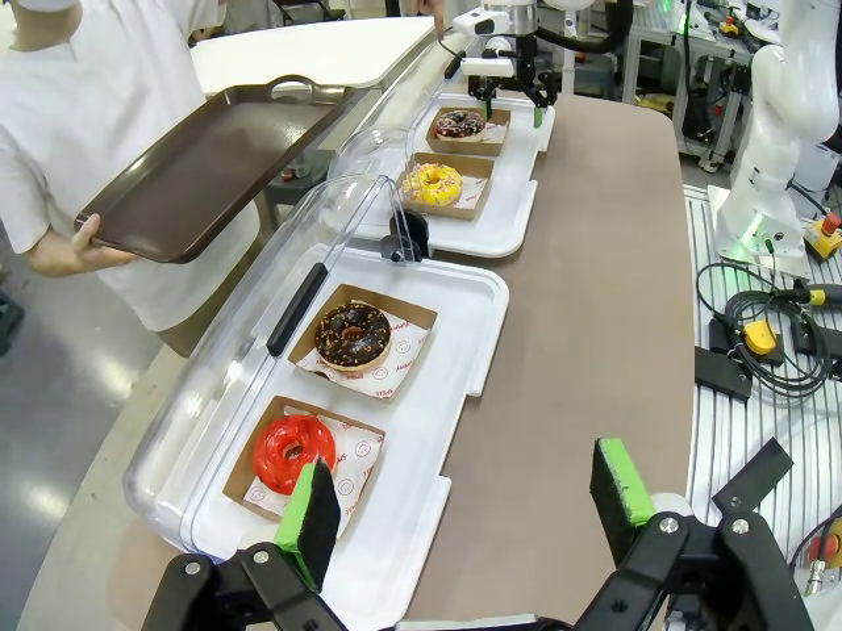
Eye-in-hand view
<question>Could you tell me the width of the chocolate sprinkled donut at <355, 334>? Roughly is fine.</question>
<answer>The chocolate sprinkled donut at <355, 334>: about 0.09 m.</answer>
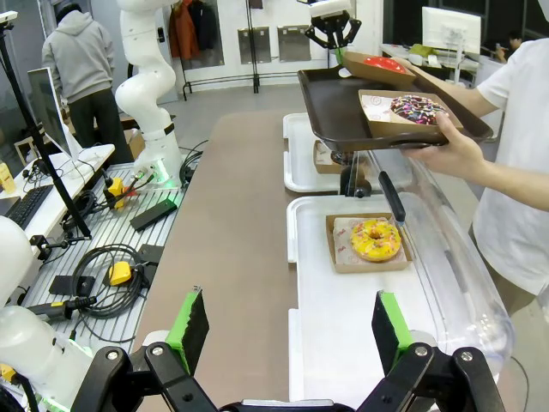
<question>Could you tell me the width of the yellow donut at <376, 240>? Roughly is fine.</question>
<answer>The yellow donut at <376, 240>: about 0.09 m.</answer>
